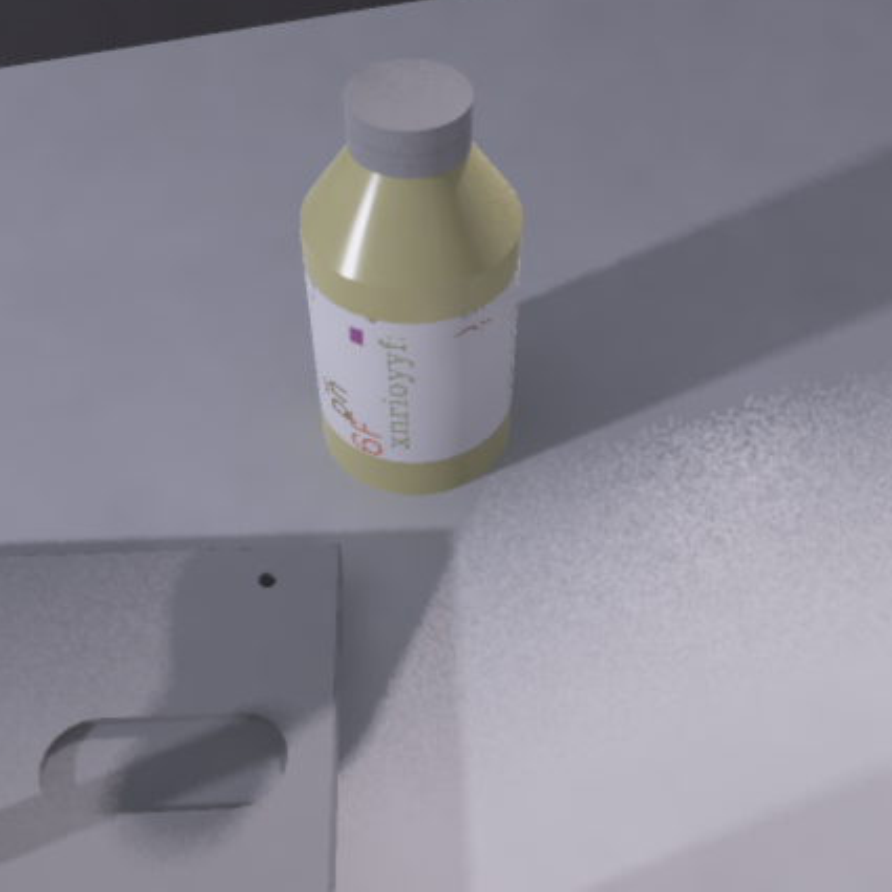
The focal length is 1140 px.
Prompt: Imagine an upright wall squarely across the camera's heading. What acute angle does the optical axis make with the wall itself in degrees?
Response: 40 deg

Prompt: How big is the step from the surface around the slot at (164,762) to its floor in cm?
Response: 0.3 cm

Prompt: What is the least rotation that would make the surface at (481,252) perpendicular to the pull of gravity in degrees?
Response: 56 deg

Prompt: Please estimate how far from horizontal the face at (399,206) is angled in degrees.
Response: 56 deg

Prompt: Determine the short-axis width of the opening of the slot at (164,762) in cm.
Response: 2.3 cm

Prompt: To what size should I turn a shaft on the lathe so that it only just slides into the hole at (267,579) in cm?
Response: 0.5 cm

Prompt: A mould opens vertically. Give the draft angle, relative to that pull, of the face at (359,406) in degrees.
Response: 0 deg

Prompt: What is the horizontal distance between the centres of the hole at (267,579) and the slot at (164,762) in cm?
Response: 5.2 cm

